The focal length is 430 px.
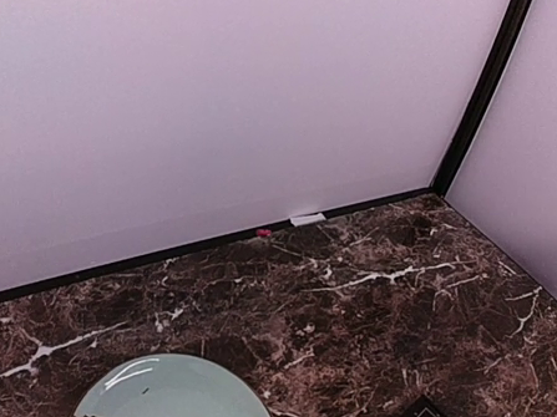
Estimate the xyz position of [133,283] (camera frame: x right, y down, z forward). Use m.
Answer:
(-0.179, 0.090, 0.503)

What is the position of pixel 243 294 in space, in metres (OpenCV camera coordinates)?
(-0.044, 0.107, 0.526)

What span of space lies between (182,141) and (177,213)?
10.8 centimetres

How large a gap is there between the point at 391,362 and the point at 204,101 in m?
0.381

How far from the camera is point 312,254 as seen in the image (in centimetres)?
61.3

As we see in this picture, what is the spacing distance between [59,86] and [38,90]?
2.2 centimetres

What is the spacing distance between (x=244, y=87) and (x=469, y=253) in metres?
0.477

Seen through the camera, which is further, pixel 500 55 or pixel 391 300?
pixel 500 55

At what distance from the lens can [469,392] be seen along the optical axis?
1.500 feet

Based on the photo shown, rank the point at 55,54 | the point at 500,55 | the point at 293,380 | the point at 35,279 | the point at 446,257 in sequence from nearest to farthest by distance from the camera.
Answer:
1. the point at 55,54
2. the point at 293,380
3. the point at 35,279
4. the point at 446,257
5. the point at 500,55

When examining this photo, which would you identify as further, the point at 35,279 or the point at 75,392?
the point at 35,279

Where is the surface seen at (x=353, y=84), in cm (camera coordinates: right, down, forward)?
(10.7, -18.1, 59.7)

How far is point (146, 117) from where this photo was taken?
455 millimetres

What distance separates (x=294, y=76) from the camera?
53.4 cm

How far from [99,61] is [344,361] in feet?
1.382

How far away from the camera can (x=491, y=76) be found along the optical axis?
74.6cm

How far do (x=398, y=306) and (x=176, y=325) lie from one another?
11.63 inches

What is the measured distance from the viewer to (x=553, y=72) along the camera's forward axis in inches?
25.57

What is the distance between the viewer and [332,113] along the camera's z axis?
2.006 ft

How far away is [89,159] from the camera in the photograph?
17.47 inches

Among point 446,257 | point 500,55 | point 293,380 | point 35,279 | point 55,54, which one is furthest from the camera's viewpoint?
point 500,55

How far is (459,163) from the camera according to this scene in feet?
2.839

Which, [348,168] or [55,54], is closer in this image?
[55,54]
